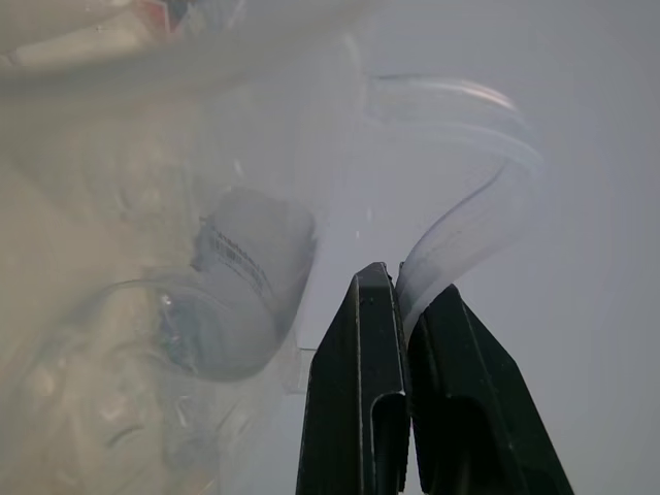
depth of the surface at <442, 296>
A rough figure will do. Spell it out.
Seven centimetres
How far into the scene is the surface at <449, 333>, counting from the camera? A rough figure will do. Spell it out.
Seven centimetres
camera to the surface at <364, 354> distance pls
A rough figure will do. Spell it out.
Seven centimetres
For this image, determine the depth of the surface at <398, 353>. A rough figure will do. Spell it out.
Seven centimetres
Work out how far the surface at <364, 354> is from the surface at <442, 296>. A rough figure will do. Spell it out.
Two centimetres
Given 3 centimetres, is the surface at <331, 388> nearer the camera than that? Reply YES or NO.
NO
i need the depth for the surface at <361, 325>
A rough figure will do. Spell it out.
Seven centimetres
